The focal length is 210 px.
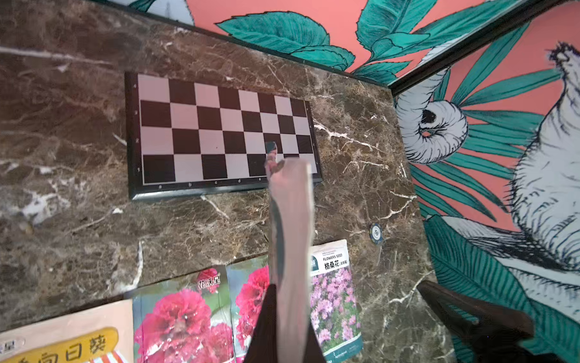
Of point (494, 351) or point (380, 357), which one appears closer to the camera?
point (494, 351)

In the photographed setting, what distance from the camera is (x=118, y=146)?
0.249 m

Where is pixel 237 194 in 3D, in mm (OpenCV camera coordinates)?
(-79, 18, 320)

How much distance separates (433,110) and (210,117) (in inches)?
23.76

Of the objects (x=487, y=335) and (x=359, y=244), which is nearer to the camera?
(x=487, y=335)

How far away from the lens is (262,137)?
12.86 inches

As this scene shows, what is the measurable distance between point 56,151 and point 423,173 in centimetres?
75.3

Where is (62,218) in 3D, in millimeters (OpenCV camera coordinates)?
(-233, 35, 212)

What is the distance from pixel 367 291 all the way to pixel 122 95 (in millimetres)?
496

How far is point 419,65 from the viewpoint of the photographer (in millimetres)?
596

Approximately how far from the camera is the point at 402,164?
1.921 ft

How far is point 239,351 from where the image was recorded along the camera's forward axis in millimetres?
280

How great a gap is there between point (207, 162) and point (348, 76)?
16.58 inches

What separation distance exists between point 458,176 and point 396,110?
251mm

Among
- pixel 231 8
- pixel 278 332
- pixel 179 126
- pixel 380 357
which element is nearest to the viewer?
pixel 278 332

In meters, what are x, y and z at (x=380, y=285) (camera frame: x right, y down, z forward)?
(0.181, 0.195, 0.448)

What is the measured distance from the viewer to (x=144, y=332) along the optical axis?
0.231 m

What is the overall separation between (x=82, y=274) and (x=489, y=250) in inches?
29.37

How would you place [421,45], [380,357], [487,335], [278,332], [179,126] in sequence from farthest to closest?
[421,45] > [380,357] > [179,126] > [487,335] > [278,332]

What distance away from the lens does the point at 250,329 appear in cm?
29.1

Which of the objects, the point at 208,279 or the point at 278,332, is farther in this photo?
the point at 208,279

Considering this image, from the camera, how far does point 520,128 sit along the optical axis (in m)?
0.473

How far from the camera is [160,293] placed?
24.5 centimetres
